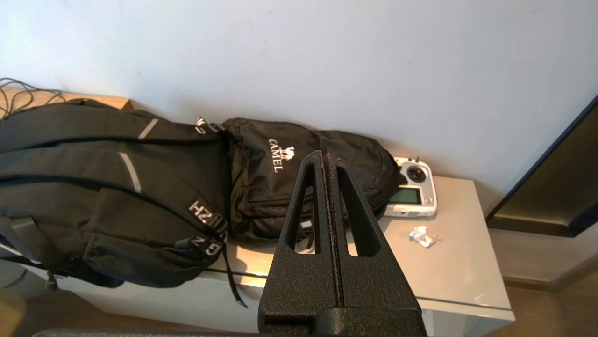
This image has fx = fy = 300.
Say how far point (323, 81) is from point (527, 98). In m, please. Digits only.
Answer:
0.427
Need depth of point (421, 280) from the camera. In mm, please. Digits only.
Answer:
639
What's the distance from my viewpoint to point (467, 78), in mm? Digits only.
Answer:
613
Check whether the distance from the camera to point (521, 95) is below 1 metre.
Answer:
yep
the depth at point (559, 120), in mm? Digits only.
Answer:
659
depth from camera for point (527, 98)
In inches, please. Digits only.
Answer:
24.8
